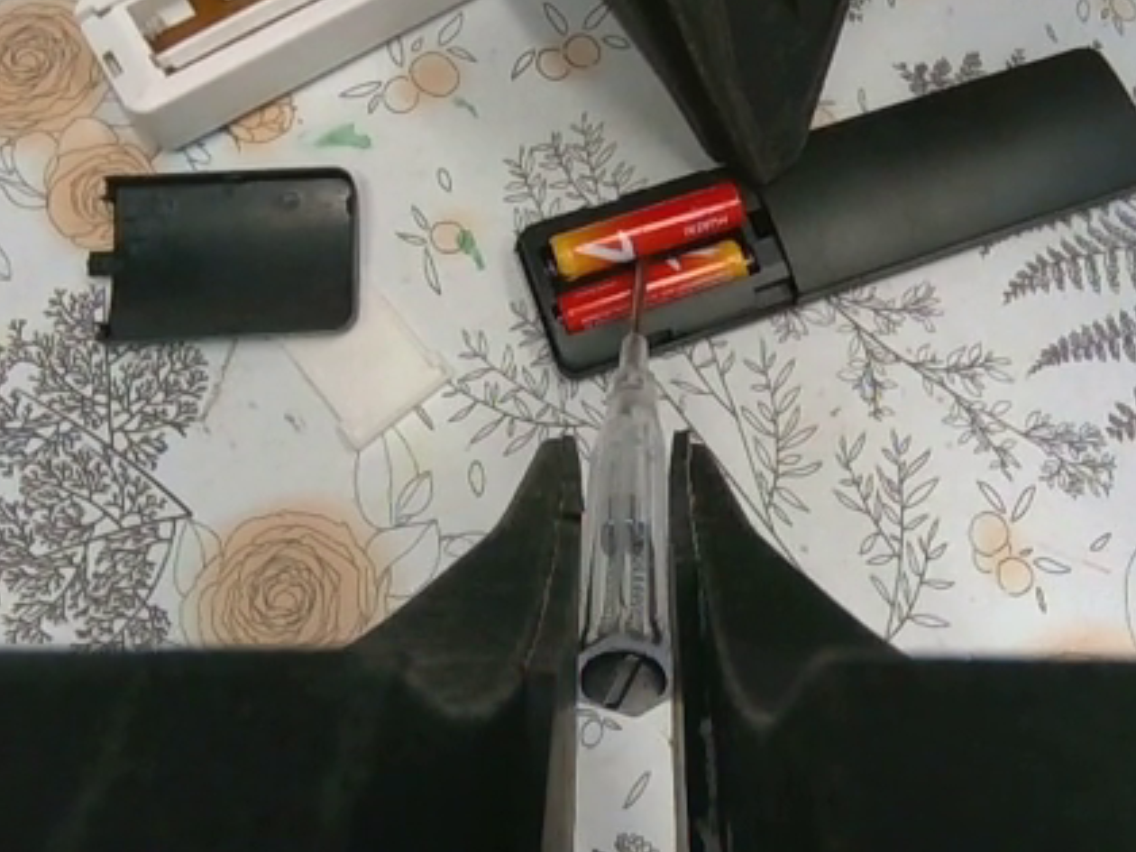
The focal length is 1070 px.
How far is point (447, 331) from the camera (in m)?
0.243
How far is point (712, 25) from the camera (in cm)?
20.9
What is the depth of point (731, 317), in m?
0.242
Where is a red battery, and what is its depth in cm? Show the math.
Position in the image: (707, 212)
Edge pixels: (553, 263), (743, 201)
Size in pixels = √((743 − 553)² + (263 − 201)²) = 200 px
Physical size ≈ 4.5 cm
Depth = focal length × physical size ÷ size in pixels = 1070 × 4.5 ÷ 200 = 24.1 cm
